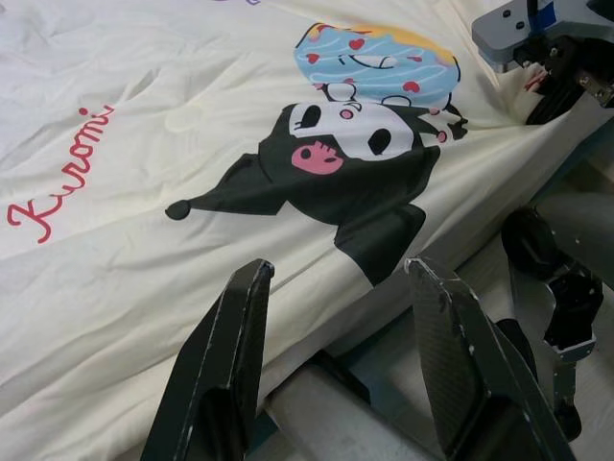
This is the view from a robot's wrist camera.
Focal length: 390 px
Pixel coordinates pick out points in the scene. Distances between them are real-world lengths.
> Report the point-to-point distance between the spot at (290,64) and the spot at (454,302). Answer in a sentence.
The estimated distance from the spot at (454,302) to the spot at (290,64) is 363 millimetres.
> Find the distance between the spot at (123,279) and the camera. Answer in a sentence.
From the viewpoint of this photo, the spot at (123,279) is 285 millimetres away.
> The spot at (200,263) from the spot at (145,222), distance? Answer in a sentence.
The straight-line distance between the spot at (200,263) and the spot at (145,222) is 59 millimetres.
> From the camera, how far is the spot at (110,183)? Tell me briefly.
The spot at (110,183) is at a depth of 325 millimetres.
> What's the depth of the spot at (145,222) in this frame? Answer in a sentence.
The distance from the camera to the spot at (145,222) is 306 millimetres.
